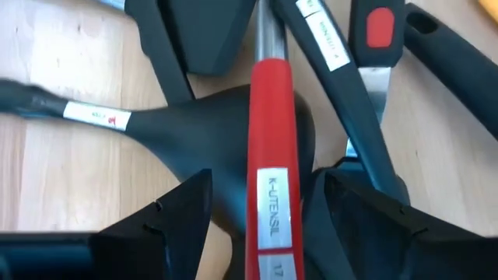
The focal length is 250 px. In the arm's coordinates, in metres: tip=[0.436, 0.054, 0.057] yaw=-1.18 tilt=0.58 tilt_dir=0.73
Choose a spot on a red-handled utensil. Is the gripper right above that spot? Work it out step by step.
Red-handled utensil: at (268, 140)
Going straight down, the gripper lands at: (272, 181)
Error right in the picture ≈ 0.000 m
Error up in the picture ≈ 0.017 m
Picture right, in the arm's axes = (cos(yaw), sin(yaw)) = (cos(-1.18), sin(-1.18)) = (0.381, -0.925)
Picture up, in the arm's axes = (-sin(yaw), cos(yaw)) = (0.925, 0.381)
Move = error right × picture right + error up × picture up = 0.000 × (0.381, -0.925) + 0.017 × (0.925, 0.381) = (0.016, 0.006) m
Target = tip + move = (0.436, 0.054) + (0.016, 0.006) = (0.452, 0.060) m
Length of the move = √(0.016² + 0.006²) = 0.017 m
Lined up (within 0.02 m)? 0.017 < 0.02, so yes
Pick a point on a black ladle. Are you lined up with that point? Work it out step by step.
Black ladle: at (211, 125)
Going straight down, the gripper lands at: (272, 181)
Error right in the picture ≈ -0.035 m
Error up in the picture ≈ 0.031 m
Picture right, in the arm's axes = (cos(yaw), sin(yaw)) = (cos(-1.18), sin(-1.18)) = (0.381, -0.925)
Picture up, in the arm's axes = (-sin(yaw), cos(yaw)) = (0.925, 0.381)
Move = error right × picture right + error up × picture up = -0.035 × (0.381, -0.925) + 0.031 × (0.925, 0.381) = (0.015, 0.044) m
Target = tip + move = (0.436, 0.054) + (0.015, 0.044) = (0.451, 0.098) m
Length of the move = √(0.015² + 0.044²) = 0.046 m
Lined up (within 0.02 m)? 0.046 ≥ 0.02, so no
